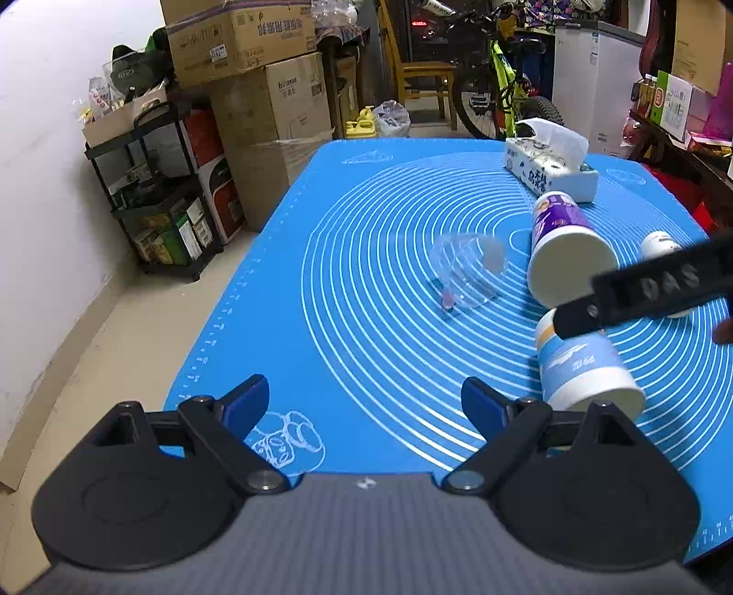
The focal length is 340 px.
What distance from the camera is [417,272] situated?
12.73 inches

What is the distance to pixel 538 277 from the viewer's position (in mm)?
256

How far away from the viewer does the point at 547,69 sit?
1.525 metres

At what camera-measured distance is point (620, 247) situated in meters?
0.325

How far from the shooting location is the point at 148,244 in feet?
3.399

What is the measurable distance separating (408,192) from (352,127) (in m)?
1.243

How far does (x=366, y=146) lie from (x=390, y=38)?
155.1 centimetres

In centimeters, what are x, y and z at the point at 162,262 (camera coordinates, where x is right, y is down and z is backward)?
(-74.3, -13.6, -107.1)

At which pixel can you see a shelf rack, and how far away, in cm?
(156, 192), 85.5 cm

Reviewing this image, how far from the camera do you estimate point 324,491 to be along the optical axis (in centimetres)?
5.6

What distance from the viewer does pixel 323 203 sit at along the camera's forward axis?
0.437 meters

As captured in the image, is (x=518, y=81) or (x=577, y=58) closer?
(x=518, y=81)

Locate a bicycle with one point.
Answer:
(504,83)

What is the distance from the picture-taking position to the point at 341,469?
19.8 cm

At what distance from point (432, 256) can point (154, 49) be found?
3.580 feet

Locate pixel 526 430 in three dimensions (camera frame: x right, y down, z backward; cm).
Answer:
(4.1, 3.4, -7.8)

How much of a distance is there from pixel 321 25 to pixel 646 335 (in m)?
1.375

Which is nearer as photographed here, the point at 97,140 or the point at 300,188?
the point at 300,188

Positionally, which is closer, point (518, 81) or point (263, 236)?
point (263, 236)
